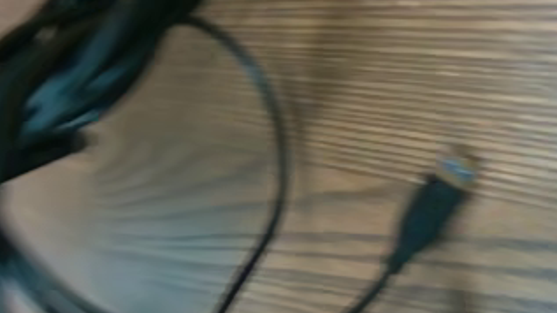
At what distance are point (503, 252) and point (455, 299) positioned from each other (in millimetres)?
28

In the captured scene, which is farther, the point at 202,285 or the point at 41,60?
the point at 202,285

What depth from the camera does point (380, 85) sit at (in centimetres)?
22.0

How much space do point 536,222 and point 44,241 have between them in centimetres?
37.8

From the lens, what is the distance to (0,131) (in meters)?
0.15

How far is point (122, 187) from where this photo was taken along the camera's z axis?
0.36m

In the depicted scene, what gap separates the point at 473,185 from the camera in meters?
0.20

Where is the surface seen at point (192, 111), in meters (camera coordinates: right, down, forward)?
(-0.044, -0.022, 0.302)

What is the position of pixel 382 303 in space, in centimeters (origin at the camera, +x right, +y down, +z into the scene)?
(4.3, 6.1, 23.1)

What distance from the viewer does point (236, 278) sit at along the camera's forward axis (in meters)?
0.29

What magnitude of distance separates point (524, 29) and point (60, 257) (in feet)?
1.21

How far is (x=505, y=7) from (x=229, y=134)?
144 mm

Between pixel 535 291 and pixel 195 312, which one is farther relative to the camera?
pixel 195 312

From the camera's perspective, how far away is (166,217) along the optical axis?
0.33 m

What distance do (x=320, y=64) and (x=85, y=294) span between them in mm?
273

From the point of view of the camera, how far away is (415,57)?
20.9 cm

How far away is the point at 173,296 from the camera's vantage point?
0.34m

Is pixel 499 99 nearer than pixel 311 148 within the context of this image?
Yes

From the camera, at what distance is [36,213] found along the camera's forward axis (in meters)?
0.45

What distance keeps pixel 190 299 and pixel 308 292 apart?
0.09 meters

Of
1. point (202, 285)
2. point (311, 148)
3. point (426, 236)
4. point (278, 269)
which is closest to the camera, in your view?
point (426, 236)

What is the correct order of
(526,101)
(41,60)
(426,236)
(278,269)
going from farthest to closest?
(278,269) > (426,236) > (526,101) > (41,60)

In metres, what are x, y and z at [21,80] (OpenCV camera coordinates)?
(-0.064, -0.019, 0.150)
